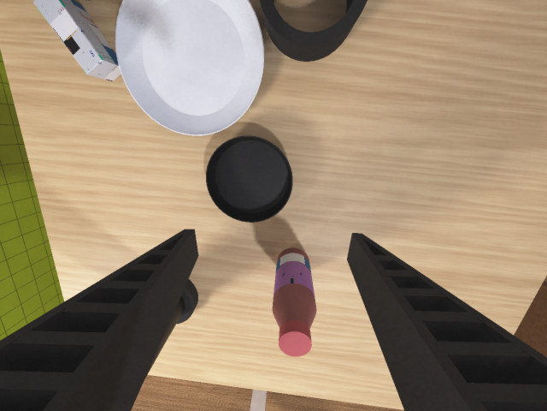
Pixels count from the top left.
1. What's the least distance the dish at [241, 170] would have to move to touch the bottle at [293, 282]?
2.4in
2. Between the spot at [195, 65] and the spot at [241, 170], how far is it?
5.1in
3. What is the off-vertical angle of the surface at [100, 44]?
0 degrees
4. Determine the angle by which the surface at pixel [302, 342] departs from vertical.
90 degrees
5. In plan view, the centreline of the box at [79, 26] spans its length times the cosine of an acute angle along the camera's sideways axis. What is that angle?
59 degrees
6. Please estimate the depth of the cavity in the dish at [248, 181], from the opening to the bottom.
0.8in
